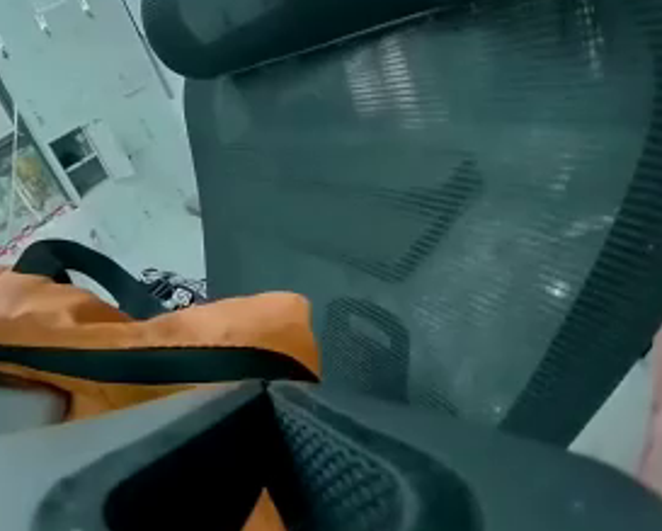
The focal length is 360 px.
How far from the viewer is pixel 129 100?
201.7cm

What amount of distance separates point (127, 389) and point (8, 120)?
127.34 inches

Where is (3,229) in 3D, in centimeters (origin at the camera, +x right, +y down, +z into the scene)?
(-258.6, -20.4, 220.4)

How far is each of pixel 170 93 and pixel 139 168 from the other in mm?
590

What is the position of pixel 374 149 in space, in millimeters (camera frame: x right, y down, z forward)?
(34, -86, 268)

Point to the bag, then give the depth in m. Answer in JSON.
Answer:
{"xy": [107, 338], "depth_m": 0.139}

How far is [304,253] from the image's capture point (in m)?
0.357

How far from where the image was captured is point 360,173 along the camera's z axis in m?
0.285

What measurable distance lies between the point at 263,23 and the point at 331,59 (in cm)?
6.6

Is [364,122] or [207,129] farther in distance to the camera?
[207,129]

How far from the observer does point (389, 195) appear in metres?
0.275

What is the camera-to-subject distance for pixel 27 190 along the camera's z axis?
2265mm

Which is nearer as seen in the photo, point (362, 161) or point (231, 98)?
point (362, 161)

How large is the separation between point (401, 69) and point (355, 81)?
0.042 metres

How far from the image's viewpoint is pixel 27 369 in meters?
0.125

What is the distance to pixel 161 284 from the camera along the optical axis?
164.3cm

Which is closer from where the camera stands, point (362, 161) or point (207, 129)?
point (362, 161)

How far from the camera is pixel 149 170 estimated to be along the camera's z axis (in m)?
2.268
